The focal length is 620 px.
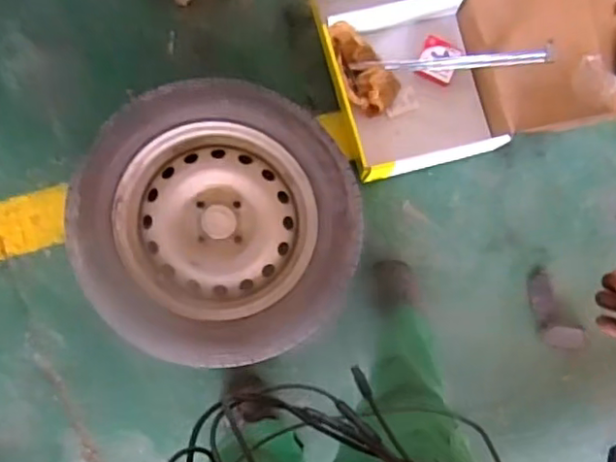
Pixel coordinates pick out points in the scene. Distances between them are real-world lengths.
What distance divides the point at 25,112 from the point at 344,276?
0.74 m

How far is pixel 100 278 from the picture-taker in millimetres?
1202

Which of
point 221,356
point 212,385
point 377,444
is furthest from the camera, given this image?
point 212,385

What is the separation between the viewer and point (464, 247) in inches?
54.05

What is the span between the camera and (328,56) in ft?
4.52

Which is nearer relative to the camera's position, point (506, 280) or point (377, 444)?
point (377, 444)

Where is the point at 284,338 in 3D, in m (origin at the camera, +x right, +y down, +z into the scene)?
(-0.042, 0.211, 1.205)

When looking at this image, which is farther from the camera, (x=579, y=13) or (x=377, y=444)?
(x=579, y=13)

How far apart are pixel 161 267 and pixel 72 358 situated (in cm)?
29.5

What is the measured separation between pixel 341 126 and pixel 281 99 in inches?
9.30

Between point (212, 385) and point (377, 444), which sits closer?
point (377, 444)

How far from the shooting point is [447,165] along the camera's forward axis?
1384 millimetres

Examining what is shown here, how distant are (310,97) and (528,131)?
50.2cm

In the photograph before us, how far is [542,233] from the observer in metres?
1.38

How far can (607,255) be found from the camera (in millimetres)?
1352

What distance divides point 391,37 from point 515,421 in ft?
2.90

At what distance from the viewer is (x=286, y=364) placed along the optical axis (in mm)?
1311

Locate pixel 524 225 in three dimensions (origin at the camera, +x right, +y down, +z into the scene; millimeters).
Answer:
(502, -12, 1386)

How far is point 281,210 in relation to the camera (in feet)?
4.10

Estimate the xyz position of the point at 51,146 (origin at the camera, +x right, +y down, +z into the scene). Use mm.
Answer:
(-516, -167, 1368)

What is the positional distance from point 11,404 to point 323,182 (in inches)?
30.10

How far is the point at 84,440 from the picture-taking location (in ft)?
4.28

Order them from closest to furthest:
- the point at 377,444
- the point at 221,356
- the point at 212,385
the point at 377,444, the point at 221,356, the point at 212,385
